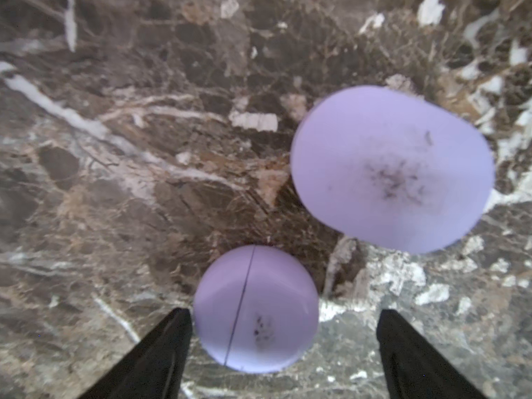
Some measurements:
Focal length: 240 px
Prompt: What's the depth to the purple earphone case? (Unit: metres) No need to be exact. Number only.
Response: 0.08

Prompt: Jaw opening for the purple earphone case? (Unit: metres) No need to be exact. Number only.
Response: 0.05

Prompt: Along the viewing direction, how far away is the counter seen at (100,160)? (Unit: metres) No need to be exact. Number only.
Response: 0.09

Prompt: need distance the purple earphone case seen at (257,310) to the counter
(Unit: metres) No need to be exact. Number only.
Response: 0.08

